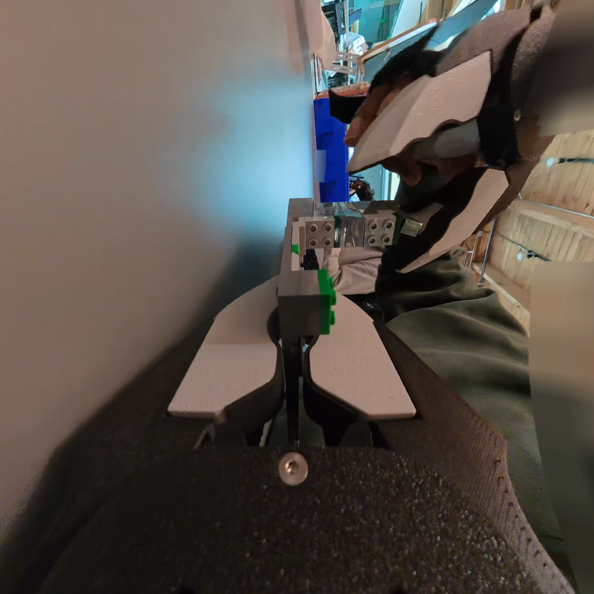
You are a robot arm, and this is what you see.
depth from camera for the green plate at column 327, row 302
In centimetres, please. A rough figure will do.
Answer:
Roughly 8 centimetres from the viewpoint.
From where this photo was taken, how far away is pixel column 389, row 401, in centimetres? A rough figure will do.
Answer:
Looks like 7 centimetres.
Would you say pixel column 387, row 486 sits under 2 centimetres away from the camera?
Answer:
Nope
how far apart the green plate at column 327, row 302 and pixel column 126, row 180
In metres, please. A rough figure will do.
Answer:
0.08 metres
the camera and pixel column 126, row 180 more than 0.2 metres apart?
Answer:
Nope
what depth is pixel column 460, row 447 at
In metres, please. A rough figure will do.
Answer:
I'd estimate 0.06 metres.
